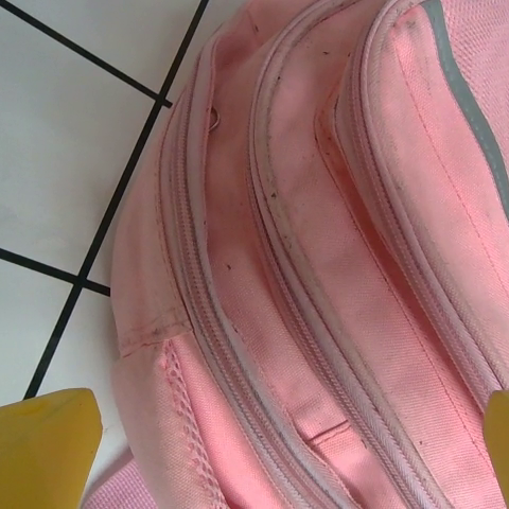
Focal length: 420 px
Q: How far past the fingertips, in the pointing direction, is the grey reflective strip in cm? A rough figure will do. Say it as you would aloud.
A: nine centimetres
Q: Verify: TCP axis passes within 5 centimetres of the grey reflective strip. Reply YES or NO.
A: NO
